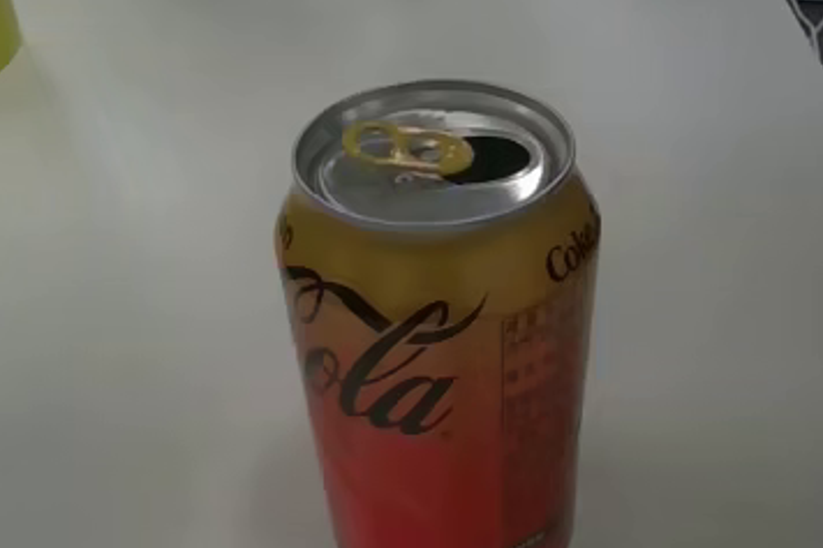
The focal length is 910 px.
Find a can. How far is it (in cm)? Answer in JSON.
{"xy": [449, 352], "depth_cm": 16.9}
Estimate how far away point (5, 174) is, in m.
0.417
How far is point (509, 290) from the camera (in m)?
0.164
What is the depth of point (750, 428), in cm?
27.8
